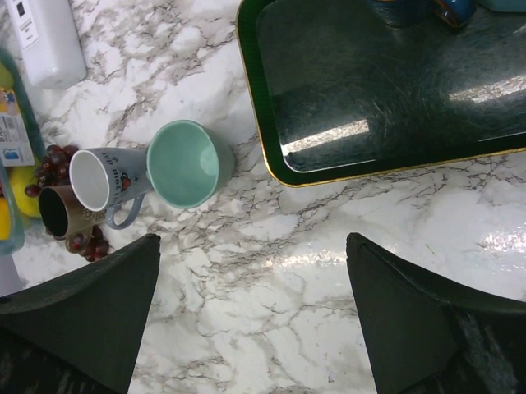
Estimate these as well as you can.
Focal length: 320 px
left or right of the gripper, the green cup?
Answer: left
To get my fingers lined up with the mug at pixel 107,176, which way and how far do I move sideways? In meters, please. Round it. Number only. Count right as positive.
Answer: -0.16
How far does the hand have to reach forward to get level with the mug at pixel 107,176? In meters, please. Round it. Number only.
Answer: 0.15
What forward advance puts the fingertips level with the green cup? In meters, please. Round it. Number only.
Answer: 0.19
